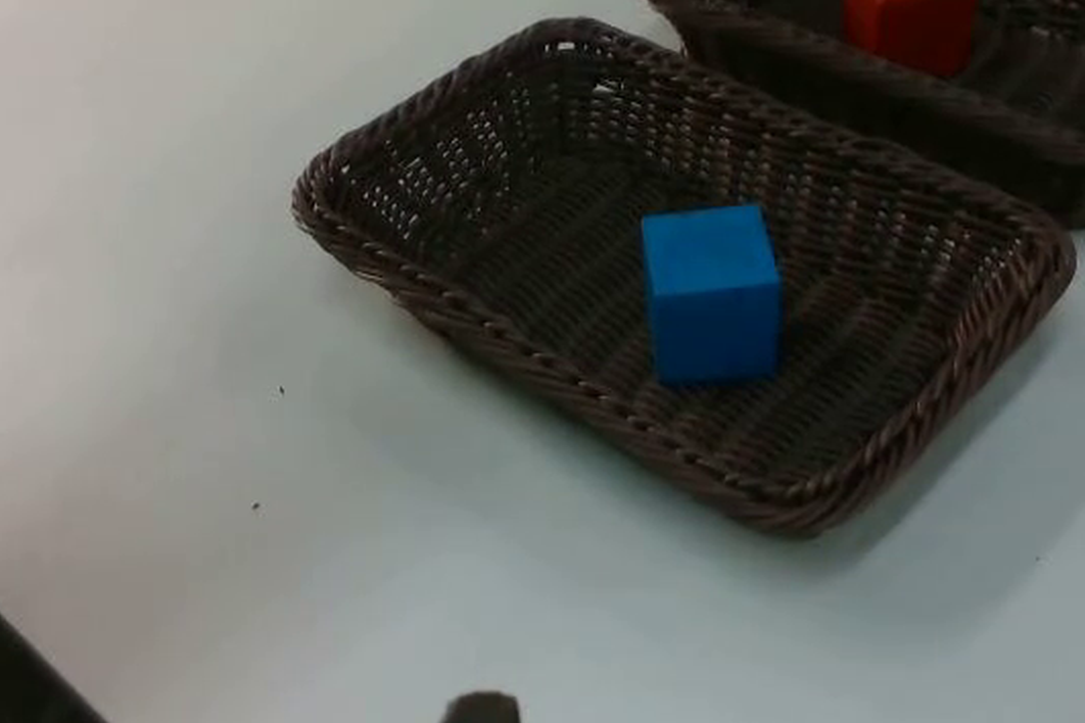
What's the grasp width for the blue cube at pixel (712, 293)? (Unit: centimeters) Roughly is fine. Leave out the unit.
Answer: 5
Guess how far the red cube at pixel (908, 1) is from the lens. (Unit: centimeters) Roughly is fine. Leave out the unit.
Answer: 60
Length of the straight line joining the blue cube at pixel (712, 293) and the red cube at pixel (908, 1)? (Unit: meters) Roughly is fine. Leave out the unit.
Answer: 0.22
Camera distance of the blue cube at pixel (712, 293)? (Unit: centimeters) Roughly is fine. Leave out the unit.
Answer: 48
